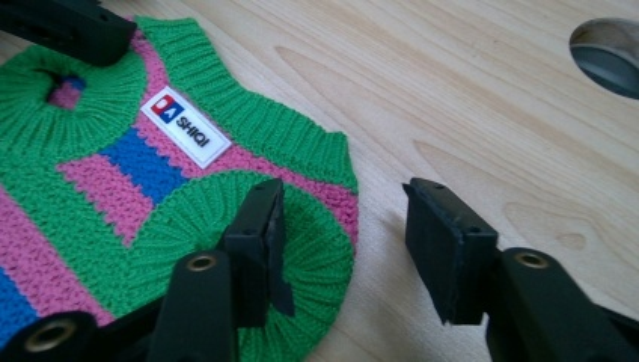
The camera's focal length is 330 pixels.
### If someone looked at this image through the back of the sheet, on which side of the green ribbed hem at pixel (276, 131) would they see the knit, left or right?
right

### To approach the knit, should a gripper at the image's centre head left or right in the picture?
left

